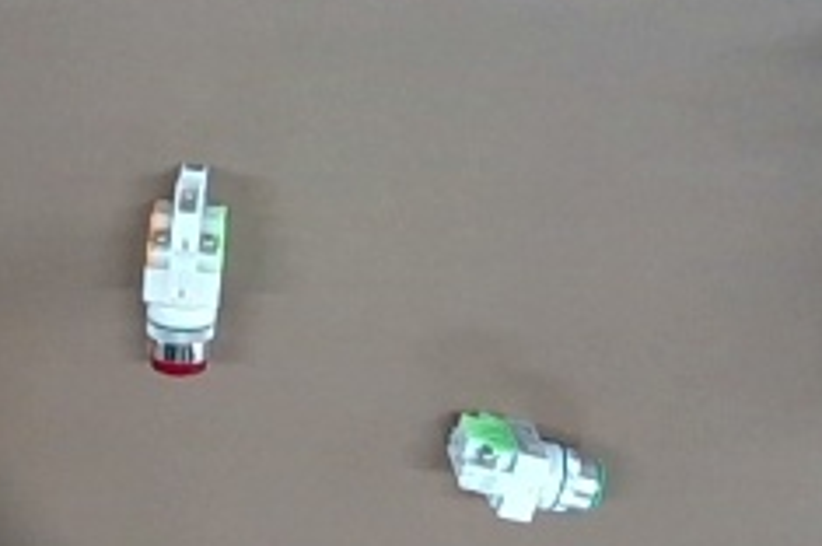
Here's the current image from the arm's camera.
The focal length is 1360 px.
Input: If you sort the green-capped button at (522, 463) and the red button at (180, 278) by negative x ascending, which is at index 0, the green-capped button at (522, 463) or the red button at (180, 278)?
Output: the green-capped button
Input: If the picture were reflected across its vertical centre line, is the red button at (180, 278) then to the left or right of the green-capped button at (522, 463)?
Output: right
